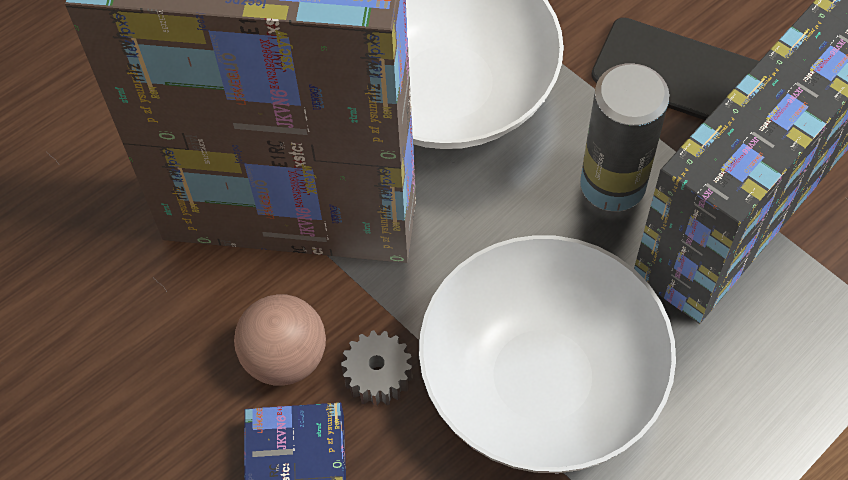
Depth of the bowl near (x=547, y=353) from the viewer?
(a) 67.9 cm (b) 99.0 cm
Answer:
b
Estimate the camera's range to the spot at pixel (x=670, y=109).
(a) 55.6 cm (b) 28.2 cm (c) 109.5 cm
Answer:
c
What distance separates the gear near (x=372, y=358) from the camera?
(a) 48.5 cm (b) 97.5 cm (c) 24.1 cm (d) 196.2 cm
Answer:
b
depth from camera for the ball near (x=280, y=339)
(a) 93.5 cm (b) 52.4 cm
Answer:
a
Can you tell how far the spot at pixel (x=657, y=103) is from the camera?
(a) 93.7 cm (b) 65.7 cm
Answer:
a
